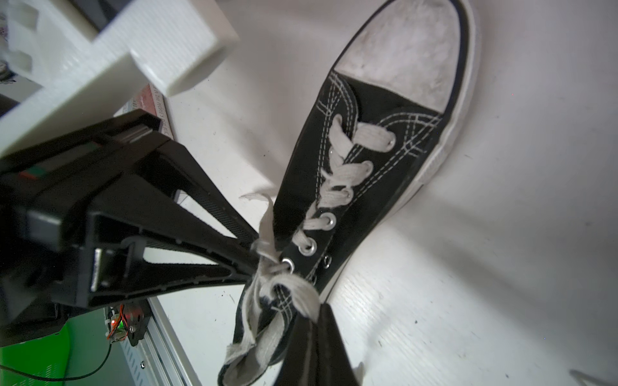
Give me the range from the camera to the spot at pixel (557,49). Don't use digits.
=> Ten centimetres
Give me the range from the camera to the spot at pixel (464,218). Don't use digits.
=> Twelve centimetres
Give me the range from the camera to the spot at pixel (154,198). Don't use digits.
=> Ten centimetres
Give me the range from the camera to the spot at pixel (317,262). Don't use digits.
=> Twelve centimetres
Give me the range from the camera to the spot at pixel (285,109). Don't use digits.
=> Nineteen centimetres
